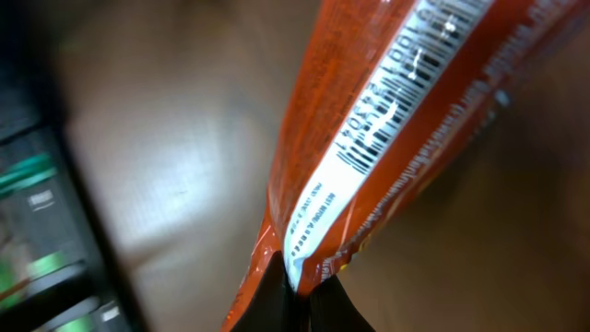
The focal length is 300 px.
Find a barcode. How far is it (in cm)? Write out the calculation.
Position in the image: (441, 22)
Opposite edges: (382, 56), (429, 89)
Span in pixels = sqrt((429 - 382)**2 + (89 - 56)**2) = 57 px
True span ~ 1.0 cm
Depth = focal length * true span / span in pixels = 300 * 1.0 / 57 = 5.3 cm
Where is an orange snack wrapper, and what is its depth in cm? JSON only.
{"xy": [415, 61], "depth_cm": 5.2}
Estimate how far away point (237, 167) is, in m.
0.27
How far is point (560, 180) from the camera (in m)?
0.25
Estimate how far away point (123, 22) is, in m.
0.27
